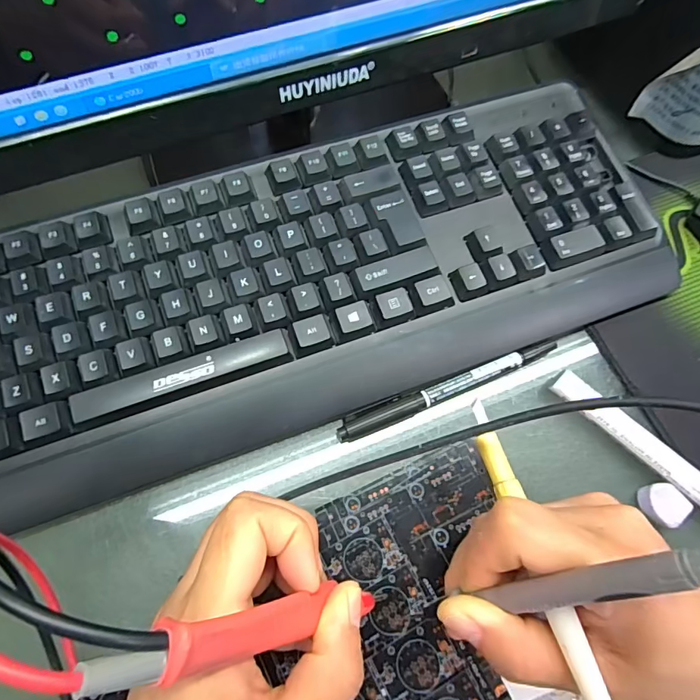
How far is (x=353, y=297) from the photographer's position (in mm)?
245

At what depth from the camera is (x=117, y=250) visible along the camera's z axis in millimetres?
237

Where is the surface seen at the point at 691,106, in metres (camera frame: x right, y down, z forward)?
(0.223, -0.161, 0.304)

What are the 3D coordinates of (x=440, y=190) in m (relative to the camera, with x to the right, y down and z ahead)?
(0.053, -0.096, 0.269)

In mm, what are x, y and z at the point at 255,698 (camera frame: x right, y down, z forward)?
(-30, 109, 140)

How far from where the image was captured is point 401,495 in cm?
23.0

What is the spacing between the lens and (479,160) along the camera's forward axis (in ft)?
0.914

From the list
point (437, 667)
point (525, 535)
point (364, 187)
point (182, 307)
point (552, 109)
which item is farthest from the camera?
point (552, 109)

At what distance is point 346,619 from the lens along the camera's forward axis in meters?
0.159

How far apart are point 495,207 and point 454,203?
2.6 centimetres

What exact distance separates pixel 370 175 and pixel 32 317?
0.662 ft

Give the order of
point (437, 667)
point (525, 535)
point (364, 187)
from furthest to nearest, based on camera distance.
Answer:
point (364, 187)
point (437, 667)
point (525, 535)

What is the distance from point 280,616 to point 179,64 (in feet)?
0.796

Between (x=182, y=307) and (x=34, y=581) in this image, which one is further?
(x=182, y=307)

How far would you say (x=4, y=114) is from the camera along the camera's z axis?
7.76 inches

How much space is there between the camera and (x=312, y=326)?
0.238 meters

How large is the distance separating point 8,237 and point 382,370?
0.216 meters

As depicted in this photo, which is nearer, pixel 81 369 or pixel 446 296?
pixel 81 369

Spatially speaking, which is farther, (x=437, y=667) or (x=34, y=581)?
(x=437, y=667)

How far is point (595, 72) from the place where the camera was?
345 millimetres

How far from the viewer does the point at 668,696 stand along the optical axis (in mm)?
157

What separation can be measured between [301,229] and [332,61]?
91mm

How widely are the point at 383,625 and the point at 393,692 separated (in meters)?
0.025
